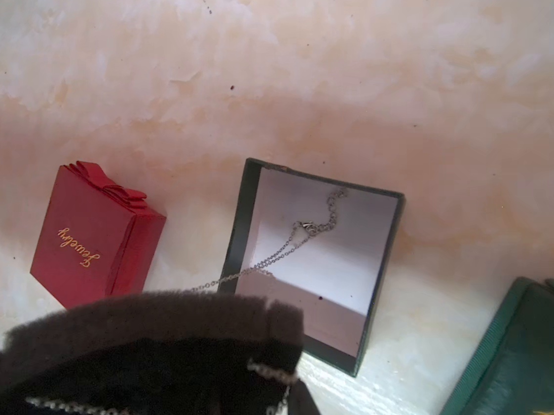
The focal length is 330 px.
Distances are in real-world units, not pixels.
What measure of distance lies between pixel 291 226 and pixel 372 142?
0.205ft

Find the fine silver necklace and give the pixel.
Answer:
[108, 412]

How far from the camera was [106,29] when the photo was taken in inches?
10.37

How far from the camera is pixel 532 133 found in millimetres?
160

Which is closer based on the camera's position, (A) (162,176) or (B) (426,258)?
(B) (426,258)

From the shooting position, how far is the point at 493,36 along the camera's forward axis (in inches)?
6.57

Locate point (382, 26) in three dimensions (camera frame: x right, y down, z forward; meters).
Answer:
(0.056, -0.090, 0.185)

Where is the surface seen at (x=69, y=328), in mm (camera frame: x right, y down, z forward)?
(-43, 23, 64)

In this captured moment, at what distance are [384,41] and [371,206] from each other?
8.3cm

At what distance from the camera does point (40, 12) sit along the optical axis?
29.7cm

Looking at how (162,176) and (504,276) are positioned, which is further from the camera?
(162,176)

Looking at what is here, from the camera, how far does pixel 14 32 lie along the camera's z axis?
0.312 metres

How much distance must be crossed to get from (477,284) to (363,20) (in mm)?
140

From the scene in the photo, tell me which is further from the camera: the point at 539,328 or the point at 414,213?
the point at 414,213

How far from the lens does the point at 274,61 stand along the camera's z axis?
0.680 feet

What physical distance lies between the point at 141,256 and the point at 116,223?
0.096 feet

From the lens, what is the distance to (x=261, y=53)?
21.1 cm

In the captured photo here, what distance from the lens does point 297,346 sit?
0.071 metres
